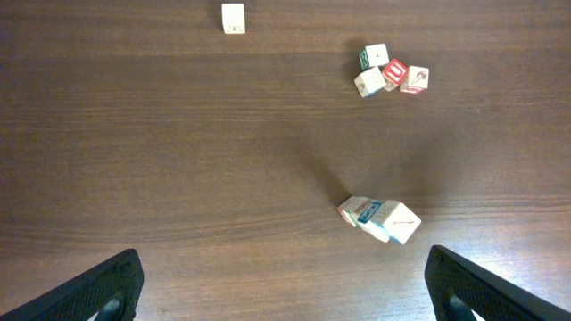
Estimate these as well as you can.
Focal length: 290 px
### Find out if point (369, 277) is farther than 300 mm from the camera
yes

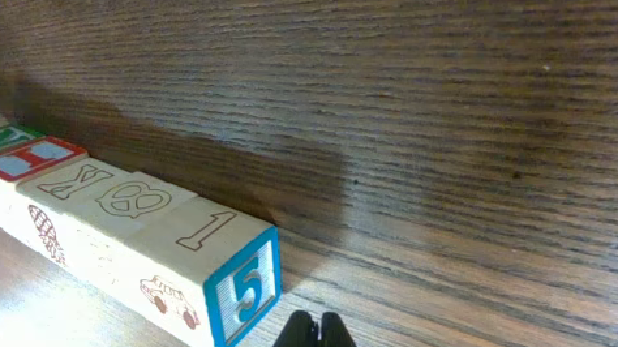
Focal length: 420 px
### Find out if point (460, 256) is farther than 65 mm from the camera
yes

